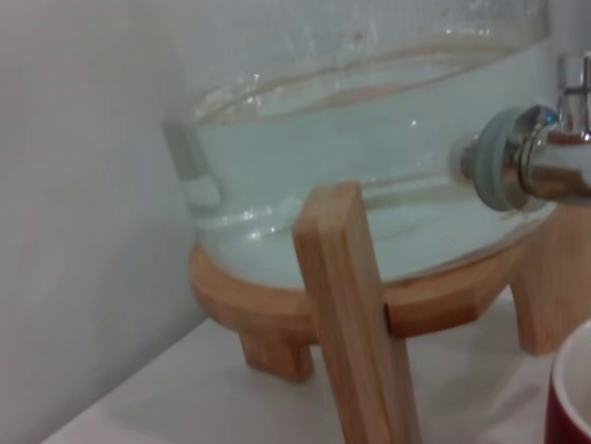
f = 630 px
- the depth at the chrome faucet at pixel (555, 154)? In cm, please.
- Depth: 19.1 cm.
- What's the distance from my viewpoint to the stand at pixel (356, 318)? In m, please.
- About 0.179 m from the camera.
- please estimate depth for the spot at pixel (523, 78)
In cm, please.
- Roughly 20.3 cm.
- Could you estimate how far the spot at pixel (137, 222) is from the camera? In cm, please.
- Approximately 39.0 cm.
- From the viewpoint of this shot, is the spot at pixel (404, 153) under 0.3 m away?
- Yes
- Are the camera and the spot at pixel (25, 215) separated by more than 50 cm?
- No
